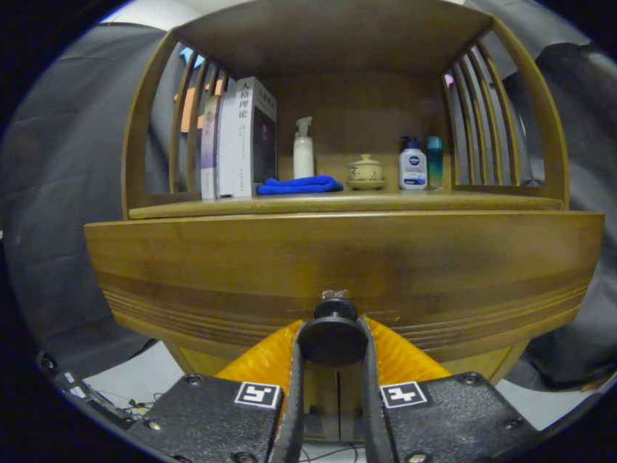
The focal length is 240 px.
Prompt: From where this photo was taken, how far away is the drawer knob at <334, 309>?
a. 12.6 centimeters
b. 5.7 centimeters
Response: a. 12.6 centimeters

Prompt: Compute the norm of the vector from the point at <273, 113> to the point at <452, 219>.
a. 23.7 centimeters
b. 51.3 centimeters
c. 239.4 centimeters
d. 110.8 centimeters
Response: b. 51.3 centimeters

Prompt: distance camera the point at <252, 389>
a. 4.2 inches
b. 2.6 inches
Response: b. 2.6 inches

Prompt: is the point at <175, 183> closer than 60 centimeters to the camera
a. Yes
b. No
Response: a. Yes

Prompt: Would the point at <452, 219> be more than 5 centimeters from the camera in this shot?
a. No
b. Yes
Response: b. Yes

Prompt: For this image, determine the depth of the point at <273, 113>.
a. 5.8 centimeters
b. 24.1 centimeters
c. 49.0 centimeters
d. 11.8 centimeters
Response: c. 49.0 centimeters

